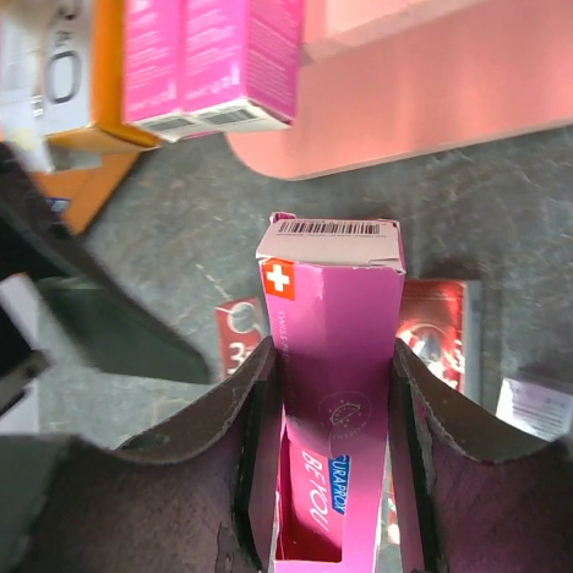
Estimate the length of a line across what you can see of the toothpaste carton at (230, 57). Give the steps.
Physical size ≈ 4.7 cm
Edges: (185, 56), (299, 59)
Size in the image = sqrt((299 - 185)^2 + (59 - 56)^2) = 114 px
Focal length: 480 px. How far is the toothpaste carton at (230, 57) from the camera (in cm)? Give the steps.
Depth = focal length * physical size / size in the image = 480 * 4.7 / 114 = 19.8 cm
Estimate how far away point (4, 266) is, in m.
0.19
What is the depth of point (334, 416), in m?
0.13
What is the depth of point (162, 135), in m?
0.24
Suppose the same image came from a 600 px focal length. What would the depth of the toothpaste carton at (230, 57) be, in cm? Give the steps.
Depth = focal length * physical size / size in the image = 600 * 4.7 / 114 = 24.7 cm
